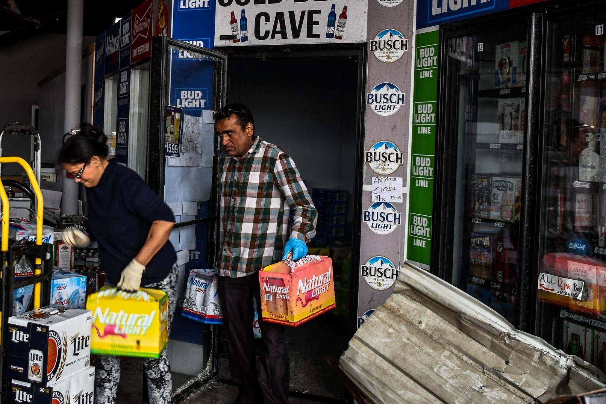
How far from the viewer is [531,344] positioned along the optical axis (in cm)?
315

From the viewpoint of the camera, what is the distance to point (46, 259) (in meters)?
3.32

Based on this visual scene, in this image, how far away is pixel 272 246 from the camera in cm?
410

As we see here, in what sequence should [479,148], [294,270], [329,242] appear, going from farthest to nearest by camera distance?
[329,242], [479,148], [294,270]

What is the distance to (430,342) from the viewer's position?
11.4 feet

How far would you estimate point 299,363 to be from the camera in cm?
551

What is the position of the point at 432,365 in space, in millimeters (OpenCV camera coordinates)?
(573, 736, 3379)

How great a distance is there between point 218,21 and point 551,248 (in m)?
2.59

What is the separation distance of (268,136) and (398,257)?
3778 millimetres

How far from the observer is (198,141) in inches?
193

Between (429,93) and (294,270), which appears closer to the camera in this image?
(294,270)

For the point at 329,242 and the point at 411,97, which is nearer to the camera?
the point at 411,97

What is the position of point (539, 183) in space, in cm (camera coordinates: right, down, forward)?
(121, -10, 391)

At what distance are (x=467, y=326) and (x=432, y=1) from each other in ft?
6.91

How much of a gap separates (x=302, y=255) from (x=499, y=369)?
119cm

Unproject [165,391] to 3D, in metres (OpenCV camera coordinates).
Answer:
(-0.72, 1.00, 3.72)

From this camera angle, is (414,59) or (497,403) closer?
(497,403)

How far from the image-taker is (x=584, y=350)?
12.8ft

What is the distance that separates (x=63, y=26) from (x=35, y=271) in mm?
13310

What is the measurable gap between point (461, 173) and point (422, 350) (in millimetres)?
1439

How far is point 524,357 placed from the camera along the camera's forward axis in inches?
124

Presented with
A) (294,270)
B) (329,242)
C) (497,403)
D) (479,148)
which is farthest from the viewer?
(329,242)

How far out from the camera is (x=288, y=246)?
13.0ft
